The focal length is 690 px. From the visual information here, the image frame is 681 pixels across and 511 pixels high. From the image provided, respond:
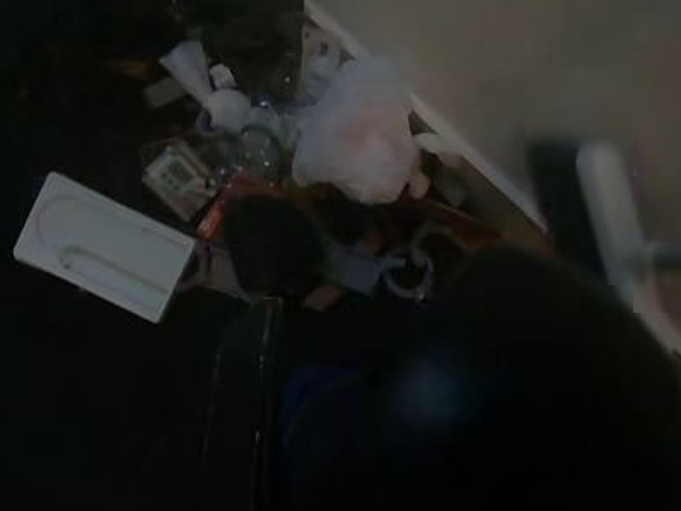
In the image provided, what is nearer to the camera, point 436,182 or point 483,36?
point 483,36

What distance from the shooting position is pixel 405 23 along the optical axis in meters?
0.597

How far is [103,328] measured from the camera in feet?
2.135

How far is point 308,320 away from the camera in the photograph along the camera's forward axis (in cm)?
66.7

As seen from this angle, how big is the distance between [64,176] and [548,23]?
1.513 feet

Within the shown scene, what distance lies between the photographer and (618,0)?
0.441 meters

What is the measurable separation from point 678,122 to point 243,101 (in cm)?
38.9

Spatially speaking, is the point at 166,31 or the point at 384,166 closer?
the point at 384,166

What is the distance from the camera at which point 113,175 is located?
67.6 centimetres

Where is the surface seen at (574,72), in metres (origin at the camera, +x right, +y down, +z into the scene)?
(0.171, -0.134, 0.509)

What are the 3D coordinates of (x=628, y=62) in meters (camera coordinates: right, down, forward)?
(0.194, -0.130, 0.469)

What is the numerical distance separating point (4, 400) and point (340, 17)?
0.481 meters

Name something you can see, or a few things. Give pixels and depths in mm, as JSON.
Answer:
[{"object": "white card", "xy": [103, 246], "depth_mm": 654}]

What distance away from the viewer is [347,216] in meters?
0.679

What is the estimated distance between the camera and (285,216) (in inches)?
25.93

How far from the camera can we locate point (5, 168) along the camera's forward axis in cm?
66.2

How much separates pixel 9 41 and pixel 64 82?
0.093 metres
